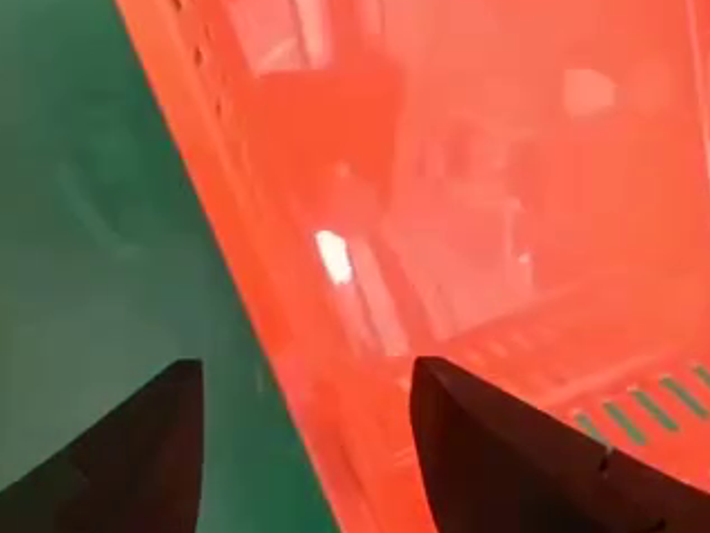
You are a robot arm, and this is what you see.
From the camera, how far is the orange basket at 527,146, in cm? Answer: About 14.8 centimeters.
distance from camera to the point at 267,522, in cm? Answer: About 15.8 centimeters.
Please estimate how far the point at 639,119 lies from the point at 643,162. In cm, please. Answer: About 0.9 centimeters.
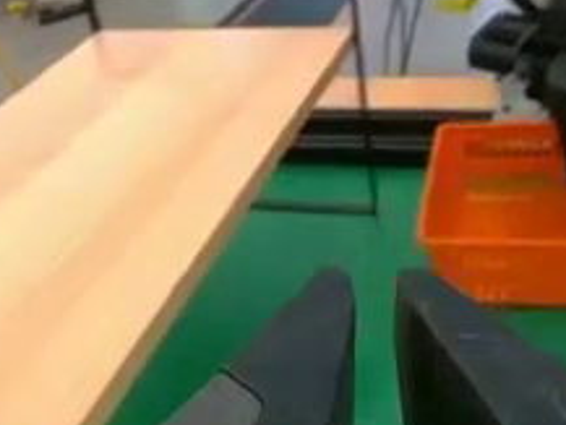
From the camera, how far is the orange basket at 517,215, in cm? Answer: About 58.6 centimeters.
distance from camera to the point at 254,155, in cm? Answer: About 42.4 centimeters.
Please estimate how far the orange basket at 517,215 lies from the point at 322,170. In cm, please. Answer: About 17.8 centimeters.
